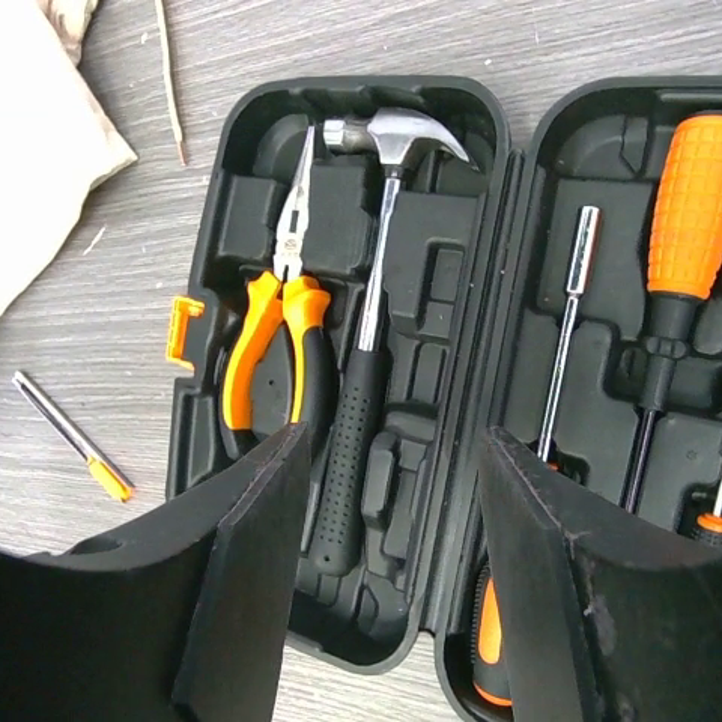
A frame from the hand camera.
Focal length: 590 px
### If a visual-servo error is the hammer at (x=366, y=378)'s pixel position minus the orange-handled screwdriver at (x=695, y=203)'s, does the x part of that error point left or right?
Left

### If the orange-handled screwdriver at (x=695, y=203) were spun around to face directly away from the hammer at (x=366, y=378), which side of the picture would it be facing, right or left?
Right

